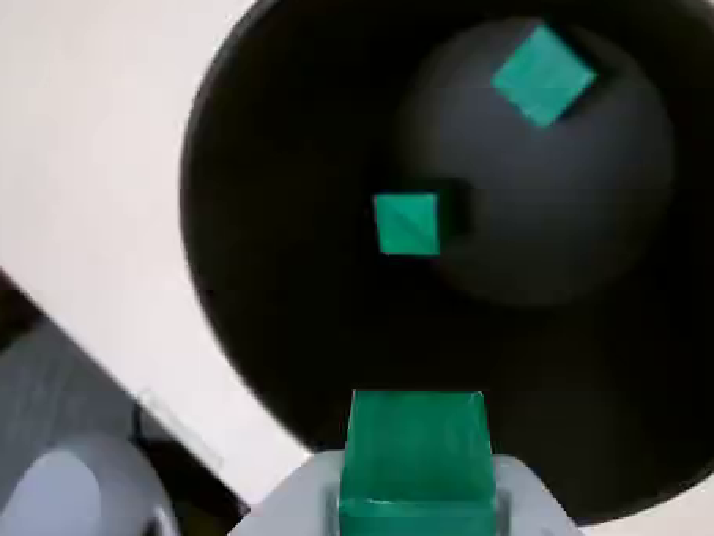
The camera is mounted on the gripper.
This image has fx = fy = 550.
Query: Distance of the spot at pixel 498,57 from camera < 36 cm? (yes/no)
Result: Yes
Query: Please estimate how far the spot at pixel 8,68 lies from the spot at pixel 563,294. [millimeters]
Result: ~298 mm
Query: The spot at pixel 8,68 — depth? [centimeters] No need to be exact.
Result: ~29 cm
